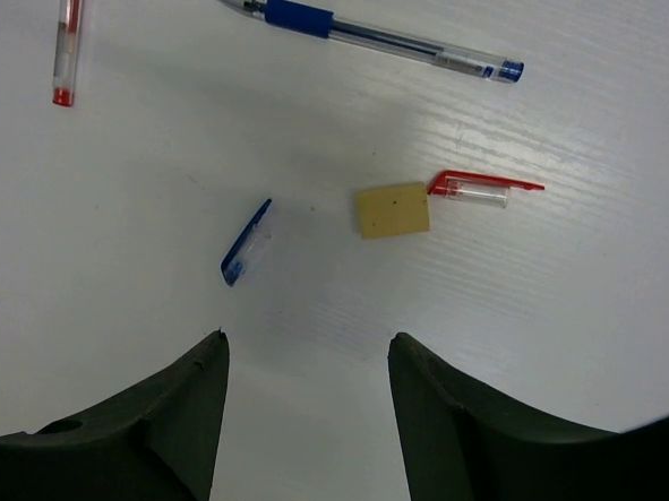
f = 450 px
1. If every pixel's y is replaced by the image height minus y, which side of the beige eraser seen at x=395, y=209 does the blue pen seen at x=292, y=16 land on, right or left?
left
2. Is the beige eraser seen at x=395, y=209 the wrong answer to 'which is more to the left in this image, the beige eraser seen at x=395, y=209 or the blue pen seen at x=292, y=16?'
yes
